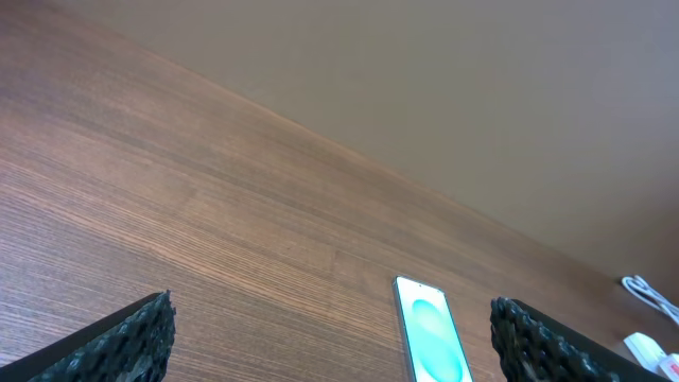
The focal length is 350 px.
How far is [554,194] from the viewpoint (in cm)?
67.4

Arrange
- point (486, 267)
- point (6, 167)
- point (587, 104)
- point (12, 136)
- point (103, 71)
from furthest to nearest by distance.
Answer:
point (587, 104), point (486, 267), point (103, 71), point (12, 136), point (6, 167)

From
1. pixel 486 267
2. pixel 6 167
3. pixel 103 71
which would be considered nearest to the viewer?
pixel 6 167

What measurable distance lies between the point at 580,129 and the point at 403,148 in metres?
0.312

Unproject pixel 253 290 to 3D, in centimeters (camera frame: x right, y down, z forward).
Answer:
(-7.6, 8.5, 29.6)

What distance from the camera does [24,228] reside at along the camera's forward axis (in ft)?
0.797

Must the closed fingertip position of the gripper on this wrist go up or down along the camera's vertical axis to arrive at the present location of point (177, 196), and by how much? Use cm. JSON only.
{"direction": "up", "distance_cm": 2.9}

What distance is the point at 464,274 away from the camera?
19.07 inches

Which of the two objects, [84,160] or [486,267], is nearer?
[84,160]

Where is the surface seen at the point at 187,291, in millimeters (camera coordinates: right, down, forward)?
(-119, 77, 267)

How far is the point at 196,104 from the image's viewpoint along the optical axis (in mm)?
493

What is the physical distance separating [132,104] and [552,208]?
2.457ft

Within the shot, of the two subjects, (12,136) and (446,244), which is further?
(446,244)

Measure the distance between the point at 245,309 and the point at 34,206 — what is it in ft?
0.587

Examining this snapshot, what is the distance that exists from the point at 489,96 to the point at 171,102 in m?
0.495

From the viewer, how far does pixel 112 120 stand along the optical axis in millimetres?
378

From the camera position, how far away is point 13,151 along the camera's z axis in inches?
11.32

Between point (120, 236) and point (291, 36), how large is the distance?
0.395 metres

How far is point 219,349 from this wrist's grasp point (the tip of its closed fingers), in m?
0.189

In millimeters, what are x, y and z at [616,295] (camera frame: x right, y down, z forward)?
(581, 217, 715)

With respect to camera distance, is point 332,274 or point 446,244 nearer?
point 332,274

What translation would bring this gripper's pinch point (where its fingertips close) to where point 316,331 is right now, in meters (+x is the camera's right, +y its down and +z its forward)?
(-0.020, 0.086, 0.201)

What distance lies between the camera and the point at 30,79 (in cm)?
36.7

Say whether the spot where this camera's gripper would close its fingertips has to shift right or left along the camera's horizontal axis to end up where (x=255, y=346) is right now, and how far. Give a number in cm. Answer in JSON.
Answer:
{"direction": "left", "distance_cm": 6.4}

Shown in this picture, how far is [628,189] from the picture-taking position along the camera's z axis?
26.10 inches

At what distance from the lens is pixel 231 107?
1.757ft

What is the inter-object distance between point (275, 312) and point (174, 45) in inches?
18.66
